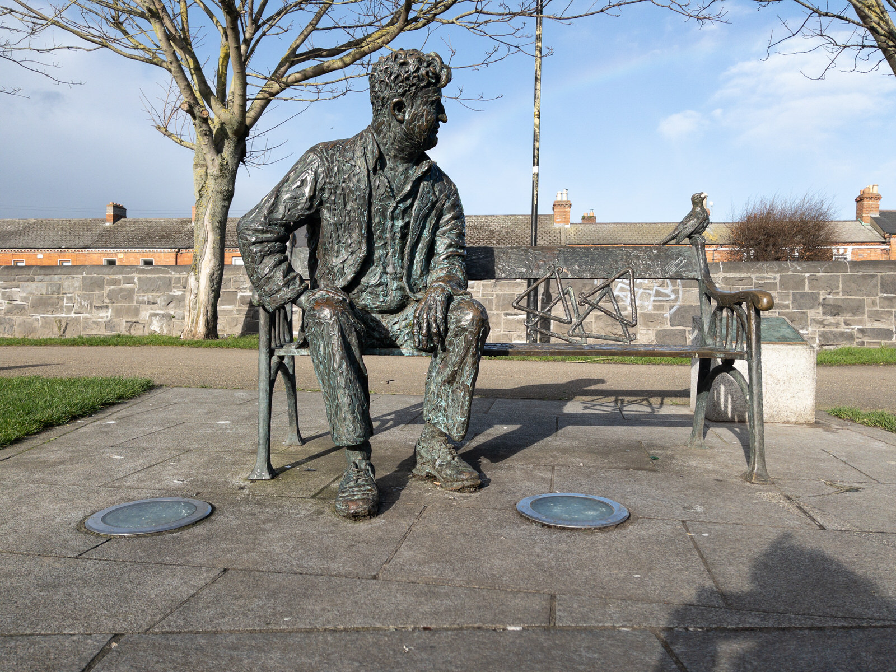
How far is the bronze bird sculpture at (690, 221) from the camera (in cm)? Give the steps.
Endpoints: (702, 192), (666, 243)
Physical size ≈ 37.8 cm
Size in the image = √((702 - 666)² + (243 - 192)²) = 62 px
Focal length ≈ 650 px
Distance = focal length · physical size / size in the image = 650 · 37.8 / 62 = 396.3 cm
